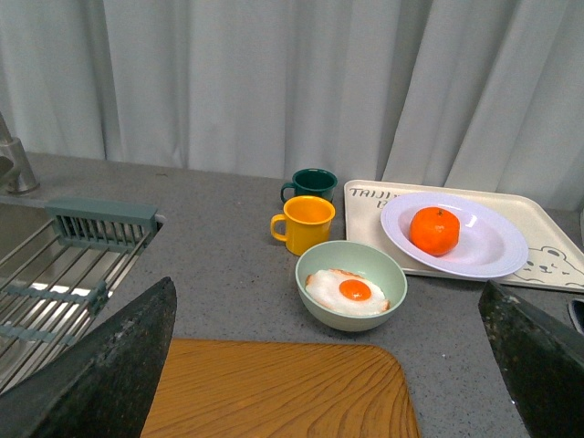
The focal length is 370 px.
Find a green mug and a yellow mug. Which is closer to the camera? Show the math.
Green mug: at (308, 182), depth ≈ 64.7 cm
Yellow mug: at (308, 214), depth ≈ 56.1 cm
Compare the depths: 56.1 < 64.7
Closer: yellow mug
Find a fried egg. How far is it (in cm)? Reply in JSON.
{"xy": [341, 291], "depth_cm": 45.3}
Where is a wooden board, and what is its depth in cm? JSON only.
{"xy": [222, 388], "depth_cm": 35.0}
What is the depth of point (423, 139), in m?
0.666
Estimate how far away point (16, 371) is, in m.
0.411
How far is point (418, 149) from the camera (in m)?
0.678
